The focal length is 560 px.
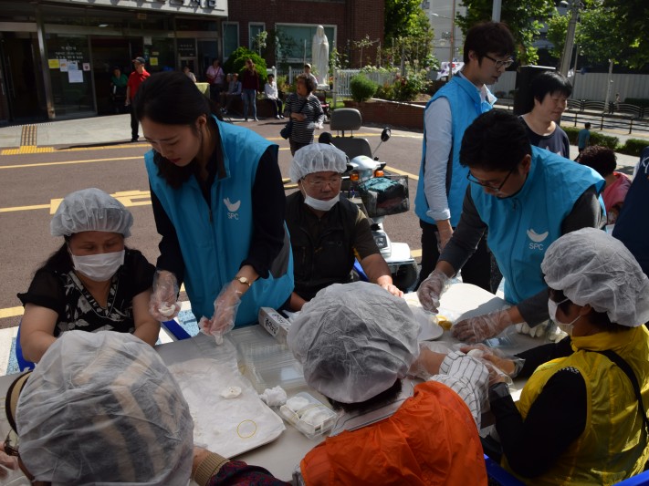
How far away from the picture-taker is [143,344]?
1.25 meters

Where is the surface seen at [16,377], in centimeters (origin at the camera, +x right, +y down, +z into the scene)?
(-113, 49, 205)

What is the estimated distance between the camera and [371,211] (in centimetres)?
424

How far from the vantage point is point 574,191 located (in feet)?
7.34

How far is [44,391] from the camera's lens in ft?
3.58

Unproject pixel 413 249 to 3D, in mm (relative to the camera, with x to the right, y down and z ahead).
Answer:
(986, 70, 6145)

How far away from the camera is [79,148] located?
38.0 ft

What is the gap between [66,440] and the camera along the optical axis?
1.06 m

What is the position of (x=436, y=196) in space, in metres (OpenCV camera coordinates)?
(0.64, -0.27, 3.19)

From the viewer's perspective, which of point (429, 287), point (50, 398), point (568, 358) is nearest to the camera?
point (50, 398)

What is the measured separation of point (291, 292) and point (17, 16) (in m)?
15.4

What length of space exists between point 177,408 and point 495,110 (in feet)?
5.99

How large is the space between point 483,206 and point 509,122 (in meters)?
0.49

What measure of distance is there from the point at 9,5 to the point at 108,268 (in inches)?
597

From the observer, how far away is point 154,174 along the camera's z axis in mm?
2324

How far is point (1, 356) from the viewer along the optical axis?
379 cm

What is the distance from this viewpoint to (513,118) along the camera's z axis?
226 cm

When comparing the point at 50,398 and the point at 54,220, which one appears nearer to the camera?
the point at 50,398

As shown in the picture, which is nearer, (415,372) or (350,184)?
(415,372)

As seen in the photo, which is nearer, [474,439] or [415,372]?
[474,439]

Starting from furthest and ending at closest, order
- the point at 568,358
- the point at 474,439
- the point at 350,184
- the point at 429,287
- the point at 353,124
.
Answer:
the point at 353,124 → the point at 350,184 → the point at 429,287 → the point at 568,358 → the point at 474,439

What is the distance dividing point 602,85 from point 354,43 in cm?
1558

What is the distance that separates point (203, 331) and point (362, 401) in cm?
111
